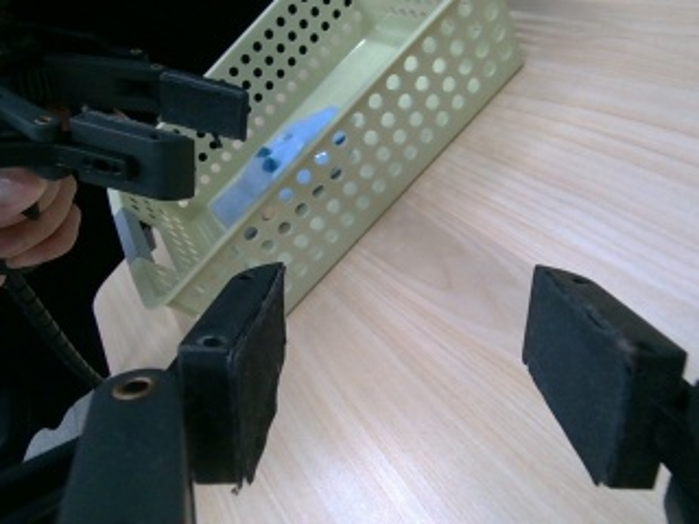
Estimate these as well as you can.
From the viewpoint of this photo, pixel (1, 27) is 20 centimetres away.
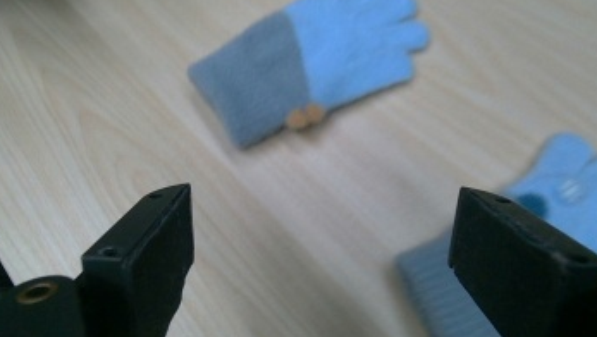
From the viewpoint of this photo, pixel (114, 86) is 21 centimetres away.
